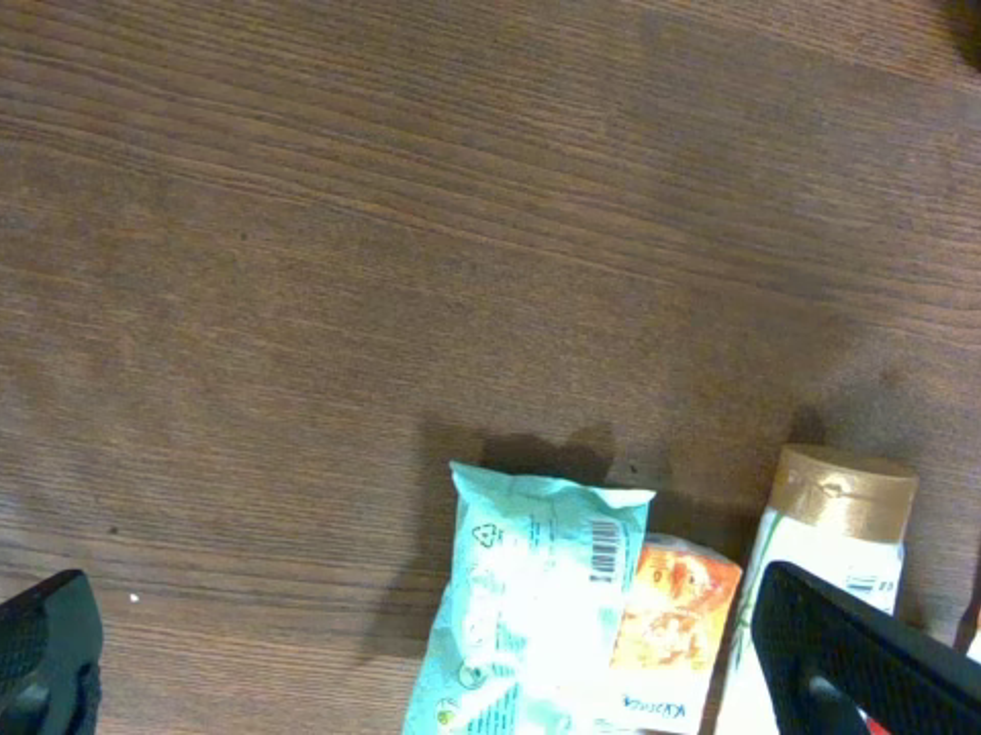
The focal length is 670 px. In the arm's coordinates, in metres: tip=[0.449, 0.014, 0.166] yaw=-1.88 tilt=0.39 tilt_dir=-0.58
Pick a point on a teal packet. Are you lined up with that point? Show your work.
Teal packet: at (548, 531)
Spot straight below the gripper: (380, 418)
Error right in the picture: about 0.062 m
Error up in the picture: about -0.038 m
Picture right, in the arm's axes = (cos(yaw), sin(yaw)) = (cos(-1.88), sin(-1.88)) = (-0.304, -0.953)
Picture up, in the arm's axes = (-sin(yaw), cos(yaw)) = (0.953, -0.304)
Move = error right * picture right + error up * picture up = 0.062 * (-0.304, -0.953) + (-0.038) * (0.953, -0.304) = (-0.055, -0.048) m
New position = tip + move = (0.449, 0.014) + (-0.055, -0.048) = (0.394, -0.034) m
Distance to move = sqrt((-0.055)^2 + (-0.048)^2) = 0.073 m
Lined up (within 0.02 m)? 0.073 >= 0.02, so no
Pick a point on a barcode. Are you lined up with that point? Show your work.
Barcode: at (603, 531)
Spot straight below the gripper: (380, 418)
Error right in the picture: about 0.084 m
Error up in the picture: about -0.039 m
Picture right, in the arm's axes = (cos(yaw), sin(yaw)) = (cos(-1.88), sin(-1.88)) = (-0.304, -0.953)
Picture up, in the arm's axes = (-sin(yaw), cos(yaw)) = (0.953, -0.304)
Move = error right * picture right + error up * picture up = 0.084 * (-0.304, -0.953) + (-0.039) * (0.953, -0.304) = (-0.063, -0.068) m
New position = tip + move = (0.449, 0.014) + (-0.063, -0.068) = (0.386, -0.054) m
Distance to move = sqrt((-0.063)^2 + (-0.068)^2) = 0.093 m
Lined up (within 0.02 m)? 0.093 >= 0.02, so no
